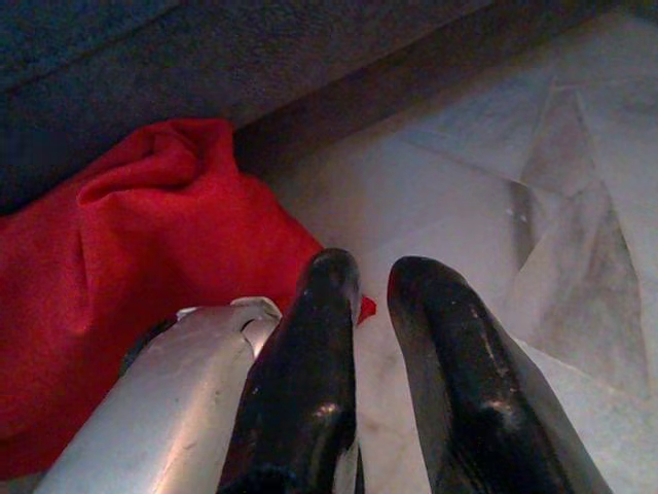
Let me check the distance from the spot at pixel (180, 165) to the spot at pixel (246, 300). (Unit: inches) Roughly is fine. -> 3 inches
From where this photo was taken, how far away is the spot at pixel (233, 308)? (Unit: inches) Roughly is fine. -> 9 inches
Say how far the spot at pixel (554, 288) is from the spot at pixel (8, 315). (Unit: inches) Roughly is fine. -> 21 inches
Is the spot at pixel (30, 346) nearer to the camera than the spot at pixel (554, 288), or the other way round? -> The spot at pixel (30, 346)
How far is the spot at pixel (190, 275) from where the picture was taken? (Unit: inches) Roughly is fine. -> 9 inches
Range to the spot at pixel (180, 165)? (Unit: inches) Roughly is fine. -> 9 inches
